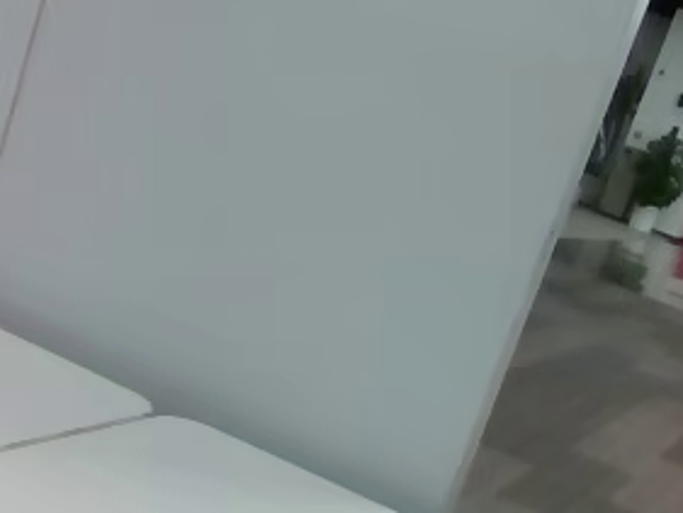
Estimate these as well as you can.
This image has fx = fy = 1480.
- Which one's nearer, point (523, 254) or point (589, 312)? Answer in a sentence.
- From the camera's viewpoint, the closer of point (523, 254) and point (589, 312) is point (523, 254).
- What's the depth to point (13, 71) in inches? Roughly is fine. Answer in a sentence.
- The depth of point (13, 71) is 42 in.
- Give the depth of point (302, 229) relative to the camera. Measure in inches. Roughly is fine. Answer in a sentence.
- The camera is separated from point (302, 229) by 39 in.
- Find the distance between point (307, 494) and the camera. Measure in inches. Roughly is fine. Answer in a sentence.
- Point (307, 494) has a depth from the camera of 36 in.
- Point (190, 263) — depth in inches? Roughly is fine. Answer in a sentence.
- From the viewpoint of this photo, point (190, 263) is 40 in away.
- How far does point (640, 224) lie from the point of view of this shot in inches? Roughly is fine. Answer in a sentence.
- The z-distance from the camera to point (640, 224) is 279 in.
